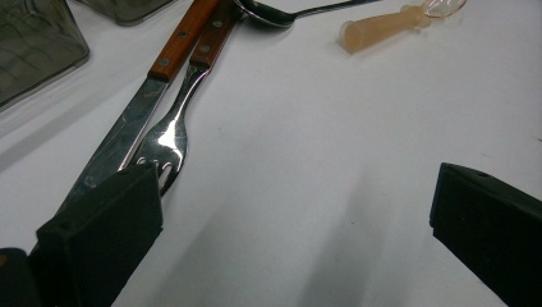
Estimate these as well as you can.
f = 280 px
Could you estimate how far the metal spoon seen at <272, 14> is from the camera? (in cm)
19.5

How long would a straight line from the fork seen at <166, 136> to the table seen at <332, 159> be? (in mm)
87

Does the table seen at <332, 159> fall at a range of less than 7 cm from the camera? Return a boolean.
False

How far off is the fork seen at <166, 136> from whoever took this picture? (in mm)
140

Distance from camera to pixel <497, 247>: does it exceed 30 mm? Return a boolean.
True

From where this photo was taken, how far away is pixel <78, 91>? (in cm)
15.3

